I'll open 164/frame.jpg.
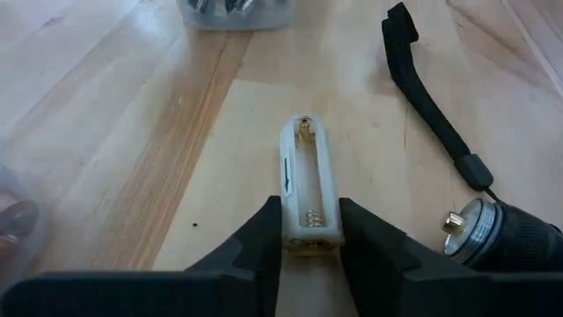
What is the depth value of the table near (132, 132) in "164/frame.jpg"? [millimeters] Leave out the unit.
132
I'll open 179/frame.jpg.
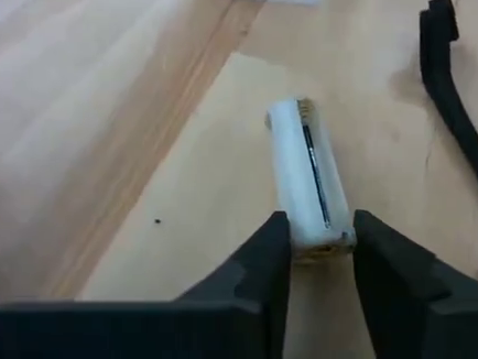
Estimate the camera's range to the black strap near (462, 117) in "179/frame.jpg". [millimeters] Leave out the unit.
152
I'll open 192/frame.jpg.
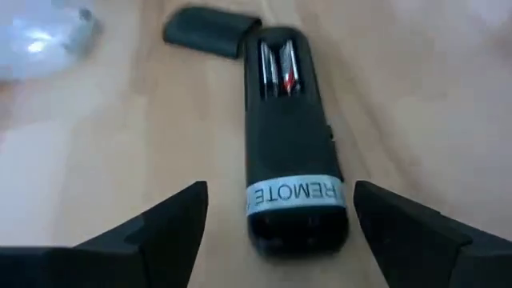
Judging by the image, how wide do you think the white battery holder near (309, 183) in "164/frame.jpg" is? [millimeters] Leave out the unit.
20
